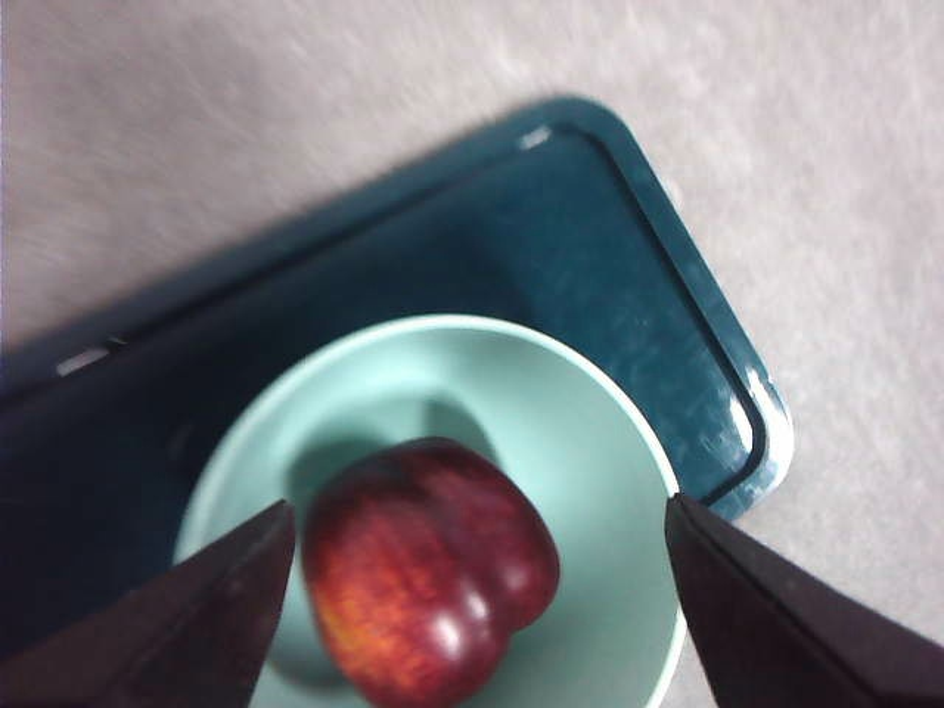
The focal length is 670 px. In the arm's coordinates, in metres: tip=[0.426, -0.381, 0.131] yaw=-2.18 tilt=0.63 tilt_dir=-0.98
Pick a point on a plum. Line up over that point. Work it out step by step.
Plum: pixel (429, 568)
Where the gripper would land: (441, 514)
Error right in the picture ~ -0.004 m
Error up in the picture ~ -0.012 m
Picture right, in the arm's axes = (cos(yaw), sin(yaw)) = (cos(-2.18), sin(-2.18)) = (-0.572, -0.820)
Picture up, in the arm's axes = (-sin(yaw), cos(yaw)) = (0.820, -0.572)
Move = error right * picture right + error up * picture up = -0.004 * (-0.572, -0.820) + (-0.012) * (0.820, -0.572) = (-0.008, 0.010) m
Goal = tip + move = (0.426, -0.381) + (-0.008, 0.010) = (0.418, -0.371) m
Distance to move = sqrt((-0.008)**2 + 0.010**2) = 0.013 m
Already lined up (within 0.02 m)? 0.013 < 0.02, so yes
